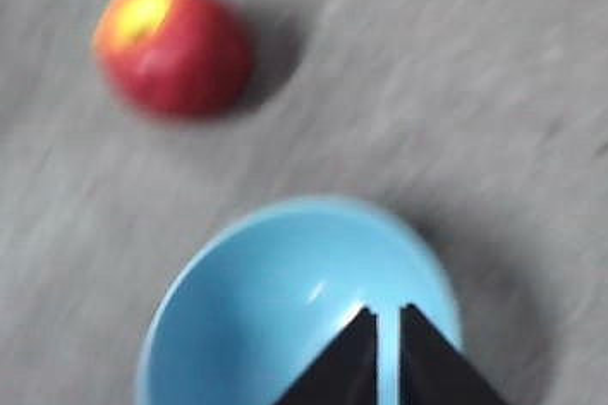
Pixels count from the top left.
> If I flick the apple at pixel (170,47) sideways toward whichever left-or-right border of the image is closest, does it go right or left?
left
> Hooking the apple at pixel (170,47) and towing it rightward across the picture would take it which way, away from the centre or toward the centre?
toward the centre
